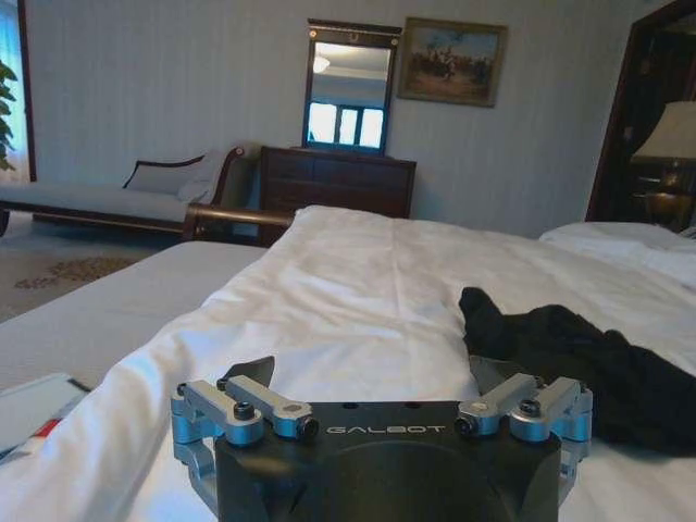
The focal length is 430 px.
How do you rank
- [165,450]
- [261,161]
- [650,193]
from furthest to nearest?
[261,161], [650,193], [165,450]

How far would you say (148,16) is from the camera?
347.7 centimetres

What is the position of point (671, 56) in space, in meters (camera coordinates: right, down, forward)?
(2.273, -1.468, 2.987)

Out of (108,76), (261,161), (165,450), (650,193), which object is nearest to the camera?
(165,450)

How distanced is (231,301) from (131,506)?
1.081 feet

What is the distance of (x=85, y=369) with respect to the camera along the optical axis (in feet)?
2.314

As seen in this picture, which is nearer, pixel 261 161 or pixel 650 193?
pixel 650 193

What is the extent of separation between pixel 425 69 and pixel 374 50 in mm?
437

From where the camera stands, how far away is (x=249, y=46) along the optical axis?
11.439 feet

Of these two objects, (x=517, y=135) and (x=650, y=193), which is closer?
(x=650, y=193)

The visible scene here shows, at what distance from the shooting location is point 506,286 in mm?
839

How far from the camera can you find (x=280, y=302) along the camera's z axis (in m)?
0.602

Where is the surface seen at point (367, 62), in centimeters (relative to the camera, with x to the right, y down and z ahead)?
(15.0, -162.9, 343.6)

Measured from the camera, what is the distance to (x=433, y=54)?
134.74 inches

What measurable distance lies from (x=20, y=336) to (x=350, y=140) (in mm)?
3094

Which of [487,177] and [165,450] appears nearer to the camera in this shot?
[165,450]

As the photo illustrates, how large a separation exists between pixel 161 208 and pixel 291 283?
275.2 cm

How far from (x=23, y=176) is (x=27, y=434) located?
4534 mm

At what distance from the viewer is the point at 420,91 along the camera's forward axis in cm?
349.6

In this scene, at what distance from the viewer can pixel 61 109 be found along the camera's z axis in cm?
369.6

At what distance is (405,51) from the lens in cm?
342.4

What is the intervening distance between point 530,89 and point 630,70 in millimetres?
718

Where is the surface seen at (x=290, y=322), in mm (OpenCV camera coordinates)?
(-72, 72, 540)
